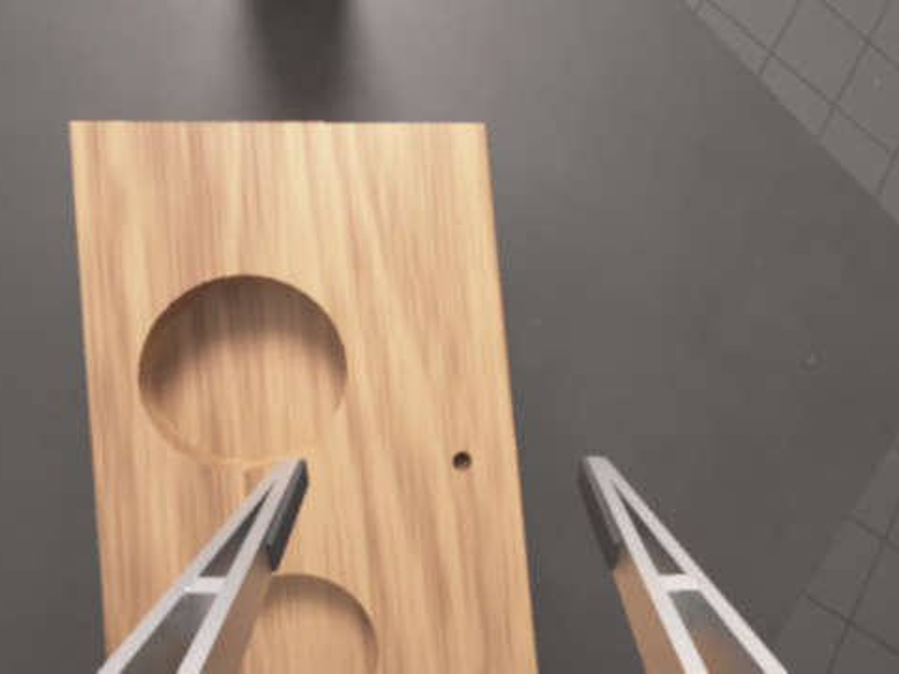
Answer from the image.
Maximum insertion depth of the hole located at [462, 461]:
0.4 in
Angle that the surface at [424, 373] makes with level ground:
0°
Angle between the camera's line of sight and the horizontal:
78°
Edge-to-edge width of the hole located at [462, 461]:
0.2 in
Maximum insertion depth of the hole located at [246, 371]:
0.6 in
